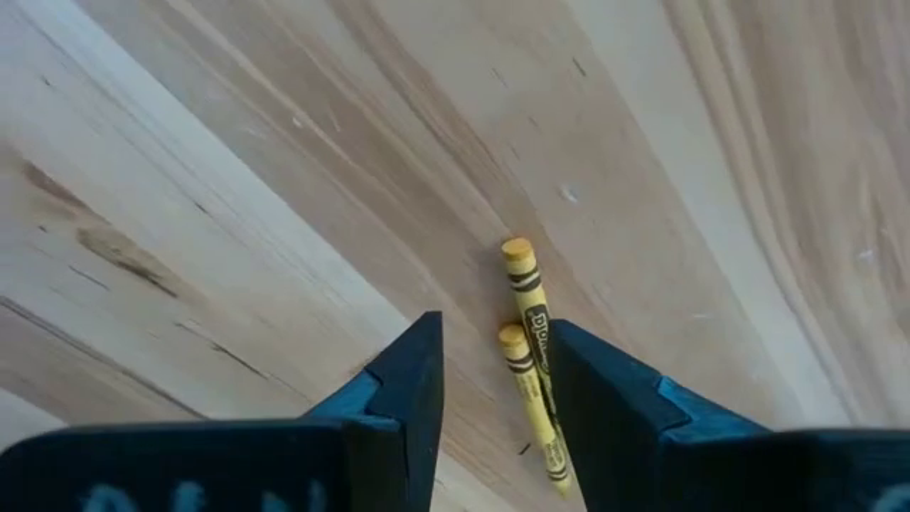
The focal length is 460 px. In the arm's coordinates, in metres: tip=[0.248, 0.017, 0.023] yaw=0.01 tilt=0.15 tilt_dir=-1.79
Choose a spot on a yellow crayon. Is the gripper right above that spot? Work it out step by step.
Yellow crayon: at (514, 342)
Going straight down, the gripper lands at: (502, 270)
Gap right in the picture ≈ 0.005 m
Gap up in the picture ≈ -0.027 m
Picture right, in the arm's axes = (cos(yaw), sin(yaw)) = (cos(0.01), sin(0.01)) = (1.000, 0.010)
Picture up, in the arm's axes = (-sin(yaw), cos(yaw)) = (-0.010, 1.000)
Move = gap right * picture right + gap up * picture up = 0.005 * (1.000, 0.010) + (-0.027) * (-0.010, 1.000) = (0.005, -0.027) m
Goal = tip + move = (0.248, 0.017) + (0.005, -0.027) = (0.253, -0.010) m
Distance to move = sqrt(0.005^2 + (-0.027)^2) = 0.027 m
Lined up (within 0.02 m)? 0.027 >= 0.02, so no
